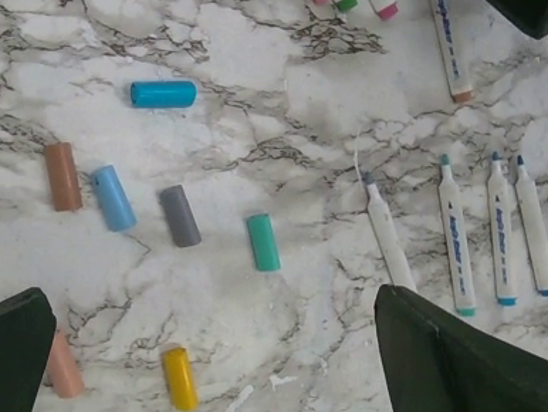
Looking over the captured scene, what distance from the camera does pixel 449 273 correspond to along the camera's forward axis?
38.8 centimetres

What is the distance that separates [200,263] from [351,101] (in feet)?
0.444

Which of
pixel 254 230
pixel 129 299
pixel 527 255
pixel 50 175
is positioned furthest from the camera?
pixel 527 255

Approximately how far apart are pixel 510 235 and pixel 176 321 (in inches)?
10.12

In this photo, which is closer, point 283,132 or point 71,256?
point 71,256

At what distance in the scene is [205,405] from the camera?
0.293m

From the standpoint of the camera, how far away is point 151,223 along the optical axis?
276 mm

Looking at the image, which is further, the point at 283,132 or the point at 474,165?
the point at 474,165

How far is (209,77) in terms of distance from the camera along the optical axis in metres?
0.292

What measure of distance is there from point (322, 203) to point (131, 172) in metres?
0.117

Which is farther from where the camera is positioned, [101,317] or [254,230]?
[254,230]

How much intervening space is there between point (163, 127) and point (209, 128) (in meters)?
0.025

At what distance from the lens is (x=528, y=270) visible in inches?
17.05

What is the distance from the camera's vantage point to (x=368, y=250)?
35.0 cm

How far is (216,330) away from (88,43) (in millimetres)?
158

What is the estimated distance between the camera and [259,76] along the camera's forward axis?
0.307m

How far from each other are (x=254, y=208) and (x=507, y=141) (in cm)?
21.6

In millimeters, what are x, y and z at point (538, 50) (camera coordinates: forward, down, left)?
(434, -117, -199)

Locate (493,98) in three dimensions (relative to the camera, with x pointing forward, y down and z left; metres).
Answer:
(0.407, -0.076, -0.155)

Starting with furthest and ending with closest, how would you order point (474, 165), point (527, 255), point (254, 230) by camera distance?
1. point (527, 255)
2. point (474, 165)
3. point (254, 230)

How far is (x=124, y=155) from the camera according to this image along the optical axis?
268 mm

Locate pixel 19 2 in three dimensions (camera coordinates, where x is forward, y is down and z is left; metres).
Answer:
(0.243, -0.090, 0.113)

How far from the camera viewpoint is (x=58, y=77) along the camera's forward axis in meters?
0.252
